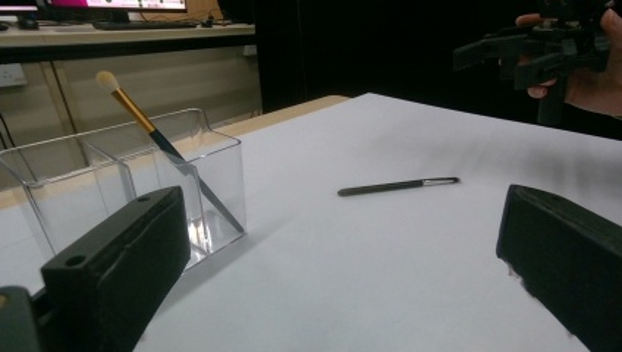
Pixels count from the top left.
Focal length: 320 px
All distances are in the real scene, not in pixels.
Based on this photo, what's the distance between the point at 144,13 and the point at 244,69? Around 58.8 cm.
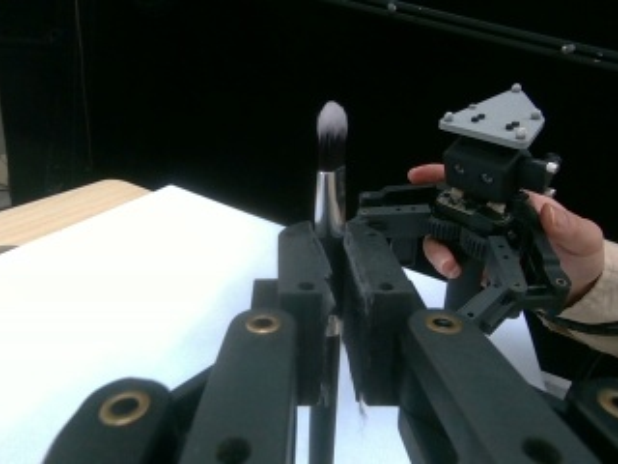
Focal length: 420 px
Based on this photo, what's the distance between the point at 28,55 and the point at 130,439? Around 140.1 cm.
